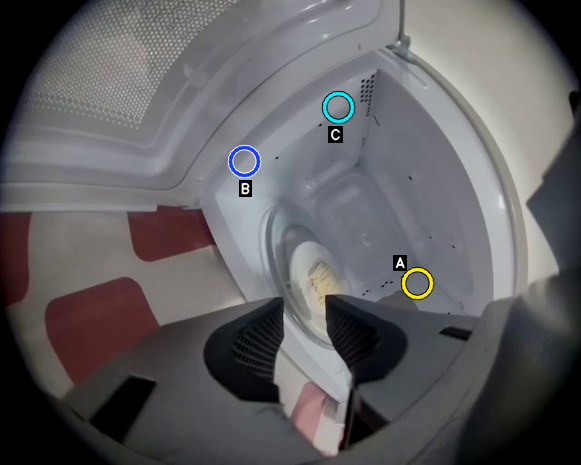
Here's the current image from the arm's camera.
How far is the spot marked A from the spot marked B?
33.8 cm or so.
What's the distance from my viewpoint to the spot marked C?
Depth: 8.5 cm.
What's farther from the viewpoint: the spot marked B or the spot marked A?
The farther one is the spot marked A.
